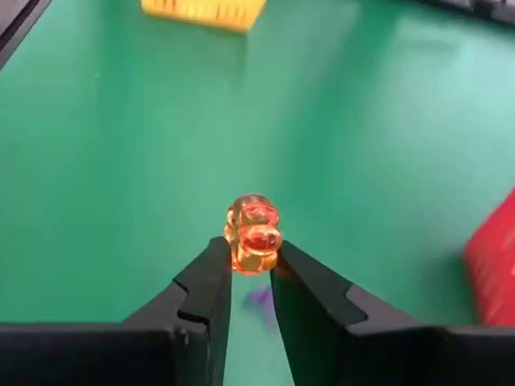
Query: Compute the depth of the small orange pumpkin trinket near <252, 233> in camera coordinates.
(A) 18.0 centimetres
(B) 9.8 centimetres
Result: B
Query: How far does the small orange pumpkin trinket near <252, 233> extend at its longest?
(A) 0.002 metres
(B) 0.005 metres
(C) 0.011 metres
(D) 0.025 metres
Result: D
